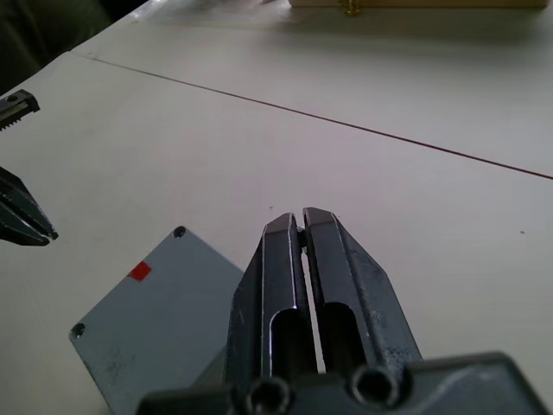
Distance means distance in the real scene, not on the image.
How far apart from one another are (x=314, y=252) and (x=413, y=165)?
188mm

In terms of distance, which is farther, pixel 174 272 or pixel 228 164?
pixel 228 164

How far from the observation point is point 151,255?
0.178m

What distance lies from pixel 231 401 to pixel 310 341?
0.77 inches

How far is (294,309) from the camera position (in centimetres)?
6.5

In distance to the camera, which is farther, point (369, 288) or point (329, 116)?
point (329, 116)

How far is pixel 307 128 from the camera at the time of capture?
28.8 centimetres

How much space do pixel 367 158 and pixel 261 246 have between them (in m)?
0.188

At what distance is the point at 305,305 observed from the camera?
0.067 m

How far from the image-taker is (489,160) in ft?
0.747

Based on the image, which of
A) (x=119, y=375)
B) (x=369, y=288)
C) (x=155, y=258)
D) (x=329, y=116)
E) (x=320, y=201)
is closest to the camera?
(x=369, y=288)

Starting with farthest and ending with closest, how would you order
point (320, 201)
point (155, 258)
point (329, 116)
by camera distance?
1. point (329, 116)
2. point (320, 201)
3. point (155, 258)

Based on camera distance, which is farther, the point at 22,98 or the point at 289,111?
the point at 289,111

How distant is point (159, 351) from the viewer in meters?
0.146

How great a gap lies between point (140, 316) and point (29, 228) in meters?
0.073

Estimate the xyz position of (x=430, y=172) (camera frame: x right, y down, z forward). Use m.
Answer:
(0.105, -0.023, 0.231)

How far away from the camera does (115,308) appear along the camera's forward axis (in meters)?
0.164

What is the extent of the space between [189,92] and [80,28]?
636 mm

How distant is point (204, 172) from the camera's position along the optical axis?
0.283 metres

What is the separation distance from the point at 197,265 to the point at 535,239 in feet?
0.607

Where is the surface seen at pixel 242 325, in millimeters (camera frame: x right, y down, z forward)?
(-7, 23, 64)

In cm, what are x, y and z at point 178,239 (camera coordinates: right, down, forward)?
(-5.3, 1.8, 18.2)

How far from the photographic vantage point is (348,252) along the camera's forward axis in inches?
2.89
